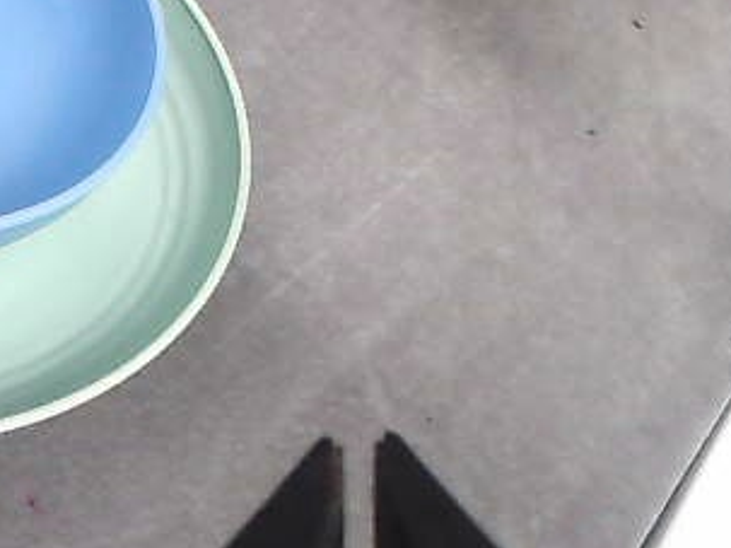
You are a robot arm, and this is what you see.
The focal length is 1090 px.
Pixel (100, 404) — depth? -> 317 mm
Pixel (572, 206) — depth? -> 436 mm
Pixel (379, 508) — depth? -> 105 mm
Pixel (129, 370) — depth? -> 280 mm
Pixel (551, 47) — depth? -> 474 mm
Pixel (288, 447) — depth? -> 335 mm
